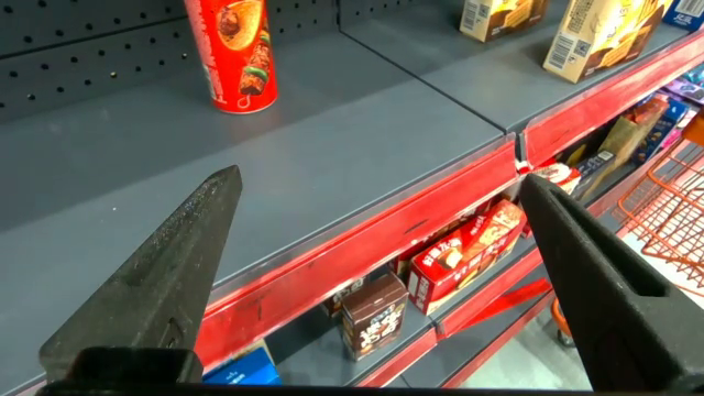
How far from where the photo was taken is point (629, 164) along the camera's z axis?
2.723ft

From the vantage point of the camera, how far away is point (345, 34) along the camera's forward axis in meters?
0.474

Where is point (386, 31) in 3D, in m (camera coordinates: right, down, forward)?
(0.053, -0.224, 0.479)

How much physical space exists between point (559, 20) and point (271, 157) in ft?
1.489

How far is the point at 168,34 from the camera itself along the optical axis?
39.2cm

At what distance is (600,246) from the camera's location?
9.2cm

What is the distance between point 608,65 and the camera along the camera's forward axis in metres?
0.393

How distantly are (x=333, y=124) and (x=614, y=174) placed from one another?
0.793 m

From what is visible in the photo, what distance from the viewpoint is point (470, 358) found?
939 mm

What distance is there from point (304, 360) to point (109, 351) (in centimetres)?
57.4

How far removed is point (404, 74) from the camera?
402 millimetres

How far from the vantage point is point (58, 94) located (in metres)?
0.359

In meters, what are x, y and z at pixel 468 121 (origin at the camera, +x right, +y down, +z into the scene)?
(0.115, -0.075, 0.342)

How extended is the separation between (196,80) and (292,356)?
439 millimetres

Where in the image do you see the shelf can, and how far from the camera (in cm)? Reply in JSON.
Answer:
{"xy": [234, 55], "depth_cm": 30.6}

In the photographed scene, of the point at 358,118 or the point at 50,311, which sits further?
the point at 358,118

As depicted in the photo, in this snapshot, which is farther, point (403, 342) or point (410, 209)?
point (403, 342)

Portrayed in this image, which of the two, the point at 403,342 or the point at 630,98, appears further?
the point at 403,342
